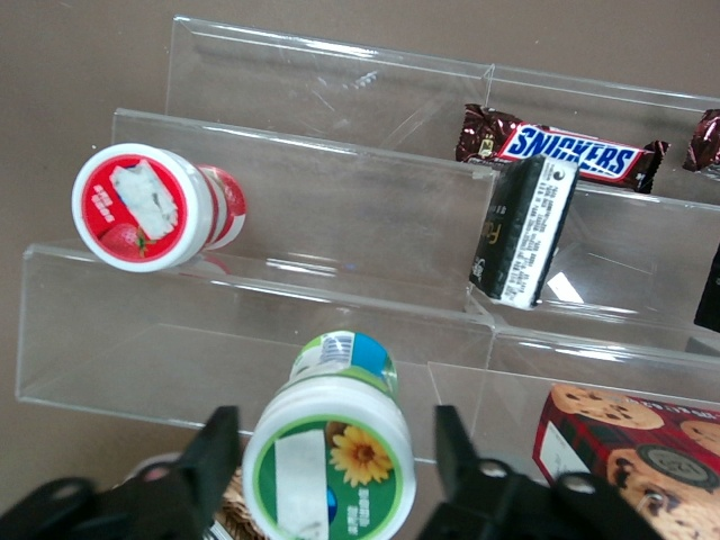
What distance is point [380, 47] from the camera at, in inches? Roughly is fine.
13 inches
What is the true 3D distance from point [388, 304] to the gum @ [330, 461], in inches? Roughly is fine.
4 inches
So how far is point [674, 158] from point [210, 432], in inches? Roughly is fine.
15 inches
